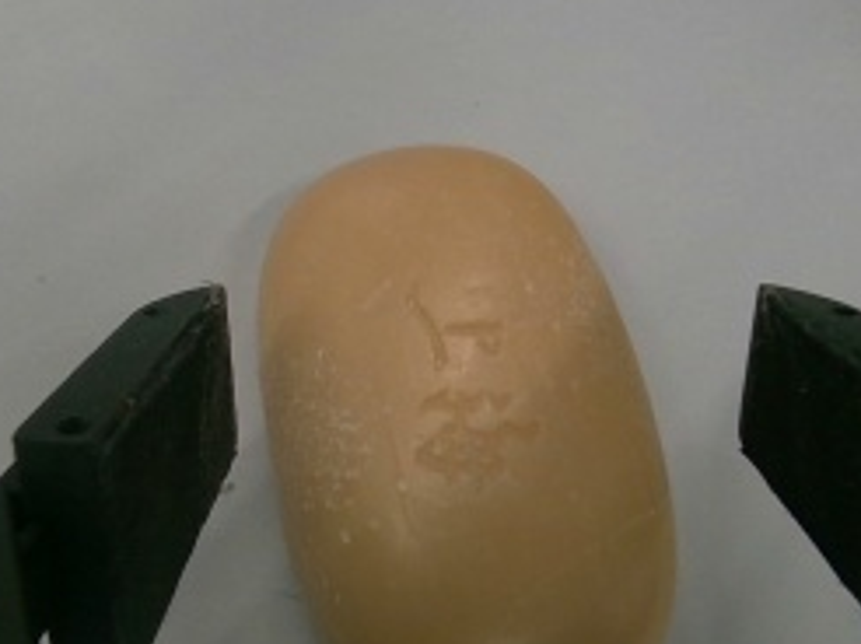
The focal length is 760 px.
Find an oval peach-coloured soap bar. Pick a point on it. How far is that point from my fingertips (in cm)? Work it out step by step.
Where the fingertips would meet: at (478, 334), depth ≈ 11.2 cm
Oval peach-coloured soap bar: at (467, 456), depth ≈ 10.4 cm
Ahead = object depth - fingertip depth = 10.4 - 11.2 = -0.8 cm
Right of the fingertips ≈ -0.2 cm
Down from the fingertips ≈ 1.6 cm
Total distance = sqrt(ahead^2 + right^2 + down^2) = sqrt((-0.8)^2 + (-0.2)^2 + 1.6^2) = 1.8 cm
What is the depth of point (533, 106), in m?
0.158
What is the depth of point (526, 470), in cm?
10.3
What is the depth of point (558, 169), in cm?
15.1
